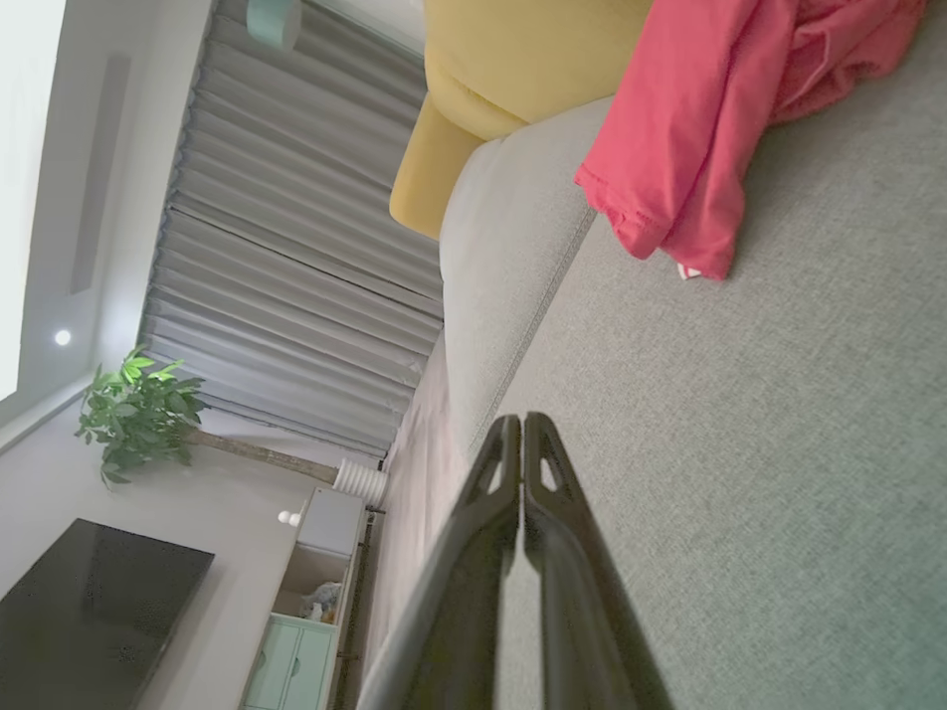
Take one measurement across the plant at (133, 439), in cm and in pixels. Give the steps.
Actual size ~ 78.0 cm
Edge pixels: (122, 483), (155, 361)
Size in the image = sqrt((155 - 122)**2 + (483 - 361)**2) = 126 px
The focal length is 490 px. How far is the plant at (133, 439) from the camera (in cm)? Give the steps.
Distance = focal length * actual size / size in the image = 490 * 78.0 / 126 = 303.3 cm
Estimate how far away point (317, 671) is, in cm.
214.6
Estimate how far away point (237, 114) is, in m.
3.114
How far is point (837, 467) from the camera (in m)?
0.142
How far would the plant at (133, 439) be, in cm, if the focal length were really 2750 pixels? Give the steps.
Distance = focal length * actual size / size in the image = 2750 * 78.0 / 126 = 1702.4 cm
